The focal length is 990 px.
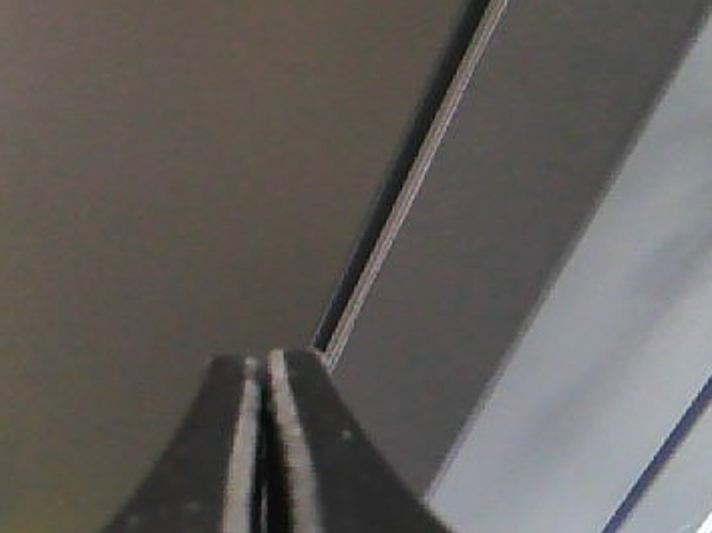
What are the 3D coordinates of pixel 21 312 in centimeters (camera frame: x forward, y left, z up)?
(60.6, 20.7, -2.9)

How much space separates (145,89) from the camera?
0.493 meters

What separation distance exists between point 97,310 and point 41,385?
0.083 meters

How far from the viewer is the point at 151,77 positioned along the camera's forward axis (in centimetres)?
49.1

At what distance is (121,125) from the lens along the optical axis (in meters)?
0.506

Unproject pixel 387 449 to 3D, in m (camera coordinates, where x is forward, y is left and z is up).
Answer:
(0.538, -0.015, -0.095)

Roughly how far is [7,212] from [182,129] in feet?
0.592

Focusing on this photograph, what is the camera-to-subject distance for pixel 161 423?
55.2 cm

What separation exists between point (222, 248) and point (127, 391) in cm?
11.8

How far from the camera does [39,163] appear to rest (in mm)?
564

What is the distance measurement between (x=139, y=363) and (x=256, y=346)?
0.087 metres

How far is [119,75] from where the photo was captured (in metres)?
0.508

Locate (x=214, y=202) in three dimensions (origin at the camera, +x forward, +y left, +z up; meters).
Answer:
(0.468, 0.067, 0.030)

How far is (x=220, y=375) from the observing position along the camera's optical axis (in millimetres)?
110

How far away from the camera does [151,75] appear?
491 mm

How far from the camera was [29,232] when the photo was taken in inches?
22.92

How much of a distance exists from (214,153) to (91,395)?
17.9 cm
